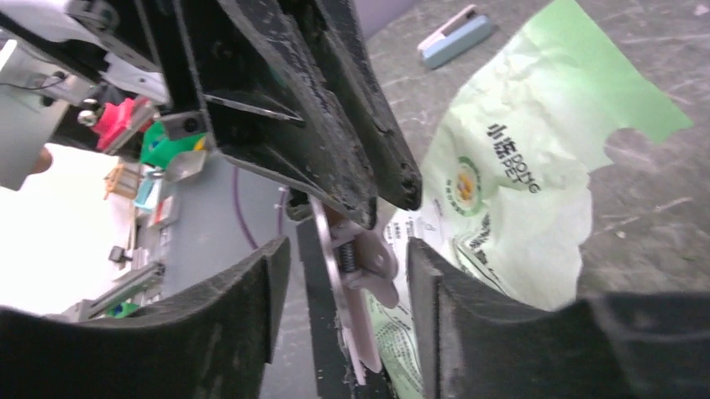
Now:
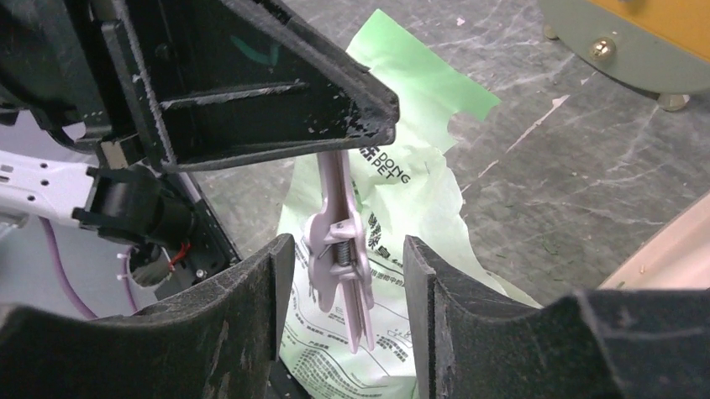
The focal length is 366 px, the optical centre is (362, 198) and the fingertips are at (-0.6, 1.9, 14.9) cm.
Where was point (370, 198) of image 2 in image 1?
[491, 198]
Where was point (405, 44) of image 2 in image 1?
[584, 38]
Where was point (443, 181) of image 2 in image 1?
[575, 202]
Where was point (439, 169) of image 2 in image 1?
[576, 188]
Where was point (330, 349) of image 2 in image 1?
[410, 332]
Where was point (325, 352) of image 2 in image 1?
[405, 332]
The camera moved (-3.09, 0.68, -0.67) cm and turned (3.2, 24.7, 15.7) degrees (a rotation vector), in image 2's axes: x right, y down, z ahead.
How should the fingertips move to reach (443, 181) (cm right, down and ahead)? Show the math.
Match in image 1: (575, 202)
Lens distortion: small
Corrected for the turn = (575, 202) rotated by (-3.2, -24.7, -15.7) degrees = (396, 190)
Shift in x = 396 - 443 = -47 px
Pixels from centre = 396 - 362 = 34 px
Depth = (focal length × move right - pixels from centre × move ahead) / shift = (366 × (-3.09) - 34 × (-0.67)) / (-47) = (-1130.94 - (-22.78)) / (-47) = -1108.16 / (-47) = 23.6 cm
Right of the camera = (x - centre x) × depth / focal length = (443 - 362) × 23.6 / 366 = 5.2 cm
Down from the camera = (y - centre y) × depth / focal length = (181 - 198) × 23.6 / 366 = -1.1 cm
Offset = (right, down, depth) - fingertips = (5.2, -1.1, 23.6) - (-0.6, 1.9, 14.9) = (5.8, -3.0, 8.7) cm
Would closing now pinch that exact spot? no
